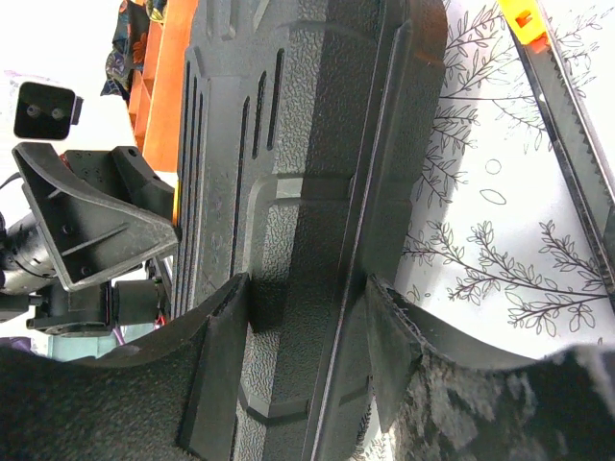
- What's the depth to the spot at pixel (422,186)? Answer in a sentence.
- The camera is 168 millimetres from the spot at pixel (422,186).
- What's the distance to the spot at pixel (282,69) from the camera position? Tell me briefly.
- 121 millimetres.
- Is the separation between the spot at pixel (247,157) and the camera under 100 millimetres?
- no
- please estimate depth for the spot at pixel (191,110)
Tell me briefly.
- Estimated at 191 millimetres.
